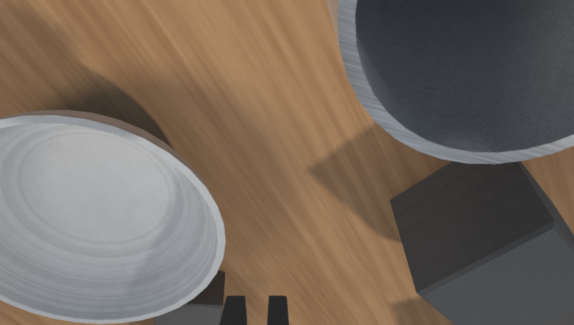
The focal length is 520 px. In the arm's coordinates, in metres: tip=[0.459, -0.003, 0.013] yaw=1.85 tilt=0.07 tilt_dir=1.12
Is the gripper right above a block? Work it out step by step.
Block: at (487, 246)
Where the gripper would land: (258, 122)
Error right in the picture ≈ 0.079 m
Error up in the picture ≈ -0.022 m
Picture right, in the arm's axes = (cos(yaw), sin(yaw)) = (cos(1.85), sin(1.85)) = (-0.276, 0.961)
Picture up, in the arm's axes = (-sin(yaw), cos(yaw)) = (-0.961, -0.276)
Move = error right × picture right + error up × picture up = 0.079 × (-0.276, 0.961) + (-0.022) × (-0.961, -0.276) = (-0.001, 0.082) m
Goal = tip + move = (0.459, -0.003) + (-0.001, 0.082) = (0.458, 0.079) m
Length of the move = √((-0.001)² + 0.082²) = 0.082 m
Lined up (within 0.02 m)? 0.082 ≥ 0.02, so no
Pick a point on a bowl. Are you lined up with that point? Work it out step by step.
Bowl: at (101, 220)
Where the gripper would land: (258, 122)
Error right in the picture ≈ -0.071 m
Error up in the picture ≈ -0.045 m
Picture right, in the arm's axes = (cos(yaw), sin(yaw)) = (cos(1.85), sin(1.85)) = (-0.276, 0.961)
Picture up, in the arm's axes = (-sin(yaw), cos(yaw)) = (-0.961, -0.276)
Move = error right × picture right + error up × picture up = -0.071 × (-0.276, 0.961) + (-0.045) × (-0.961, -0.276) = (0.063, -0.056) m
Goal = tip + move = (0.459, -0.003) + (0.063, -0.056) = (0.522, -0.059) m
Length of the move = √(0.063² + (-0.056)²) = 0.084 m
Lined up (within 0.02 m)? 0.084 ≥ 0.02, so no
